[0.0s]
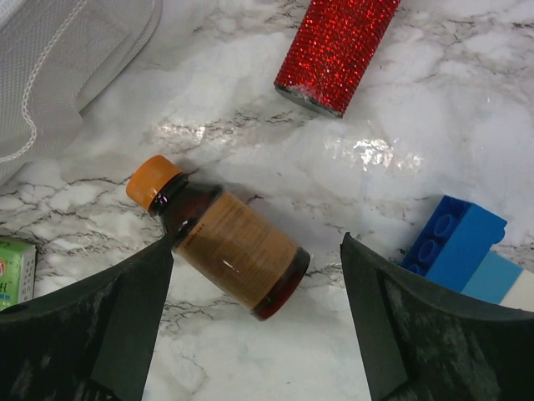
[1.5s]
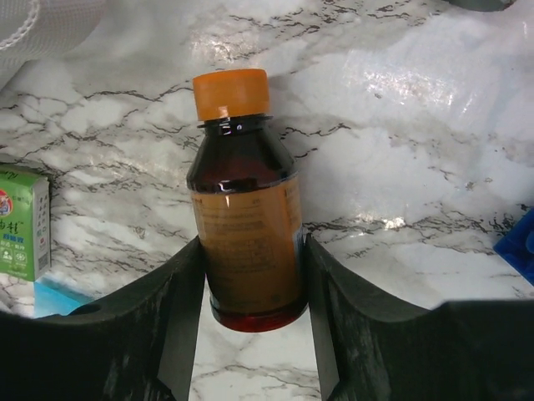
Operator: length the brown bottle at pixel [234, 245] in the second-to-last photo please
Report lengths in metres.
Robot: 0.099m
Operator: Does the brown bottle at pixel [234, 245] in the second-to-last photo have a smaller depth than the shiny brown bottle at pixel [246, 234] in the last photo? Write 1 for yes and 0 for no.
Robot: 0
